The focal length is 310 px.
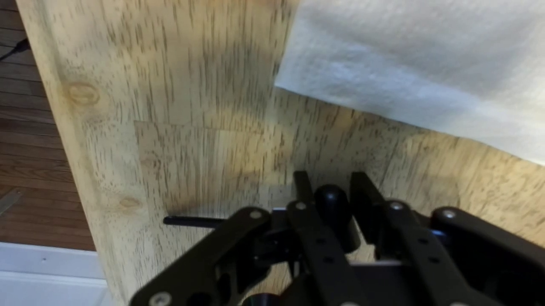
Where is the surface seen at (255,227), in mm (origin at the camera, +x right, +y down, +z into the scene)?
(-7, 26, 112)

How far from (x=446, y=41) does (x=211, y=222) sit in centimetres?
15.1

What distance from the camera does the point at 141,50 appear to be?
13.3 cm

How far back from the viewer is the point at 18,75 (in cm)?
106.2

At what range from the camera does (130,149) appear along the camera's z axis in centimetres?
16.1

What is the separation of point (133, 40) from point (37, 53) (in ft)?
0.15

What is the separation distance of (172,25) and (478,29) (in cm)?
12.4

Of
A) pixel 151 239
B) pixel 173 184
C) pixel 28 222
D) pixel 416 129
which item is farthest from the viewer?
pixel 28 222

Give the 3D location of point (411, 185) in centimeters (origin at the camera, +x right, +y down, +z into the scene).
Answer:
(7.5, 1.7, 17.2)

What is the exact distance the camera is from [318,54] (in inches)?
5.20

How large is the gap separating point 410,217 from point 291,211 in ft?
0.15

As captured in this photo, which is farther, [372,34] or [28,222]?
[28,222]

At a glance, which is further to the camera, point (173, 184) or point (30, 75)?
point (30, 75)

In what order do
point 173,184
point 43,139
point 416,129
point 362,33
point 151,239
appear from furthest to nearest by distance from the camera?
point 43,139 > point 151,239 > point 173,184 > point 416,129 > point 362,33

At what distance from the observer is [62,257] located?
156.1 centimetres

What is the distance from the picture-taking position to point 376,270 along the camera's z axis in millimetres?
93

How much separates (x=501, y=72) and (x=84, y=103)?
7.44 inches

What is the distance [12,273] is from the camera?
1504 mm

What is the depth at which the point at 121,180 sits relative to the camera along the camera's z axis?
6.80 inches

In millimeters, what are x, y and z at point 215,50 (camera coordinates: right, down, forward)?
(-25, -45, 133)

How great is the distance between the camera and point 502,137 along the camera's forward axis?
0.505 feet

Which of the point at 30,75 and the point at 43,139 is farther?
the point at 43,139

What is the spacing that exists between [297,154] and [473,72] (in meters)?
0.09
